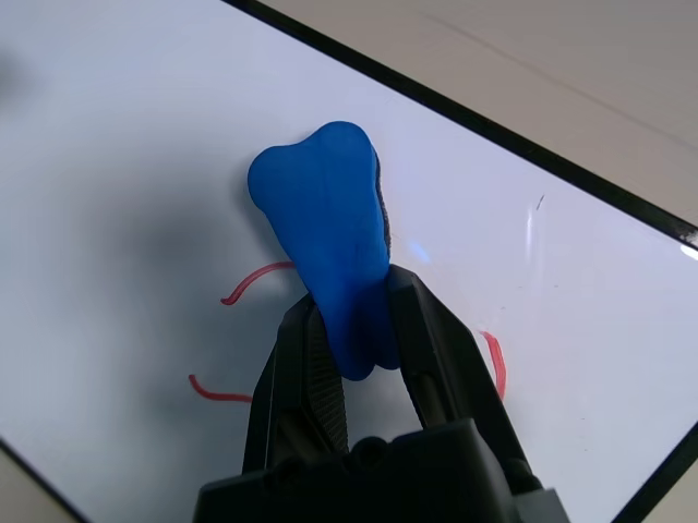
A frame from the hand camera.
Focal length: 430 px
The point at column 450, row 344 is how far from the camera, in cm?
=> 9.4 cm.
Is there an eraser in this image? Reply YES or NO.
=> YES.
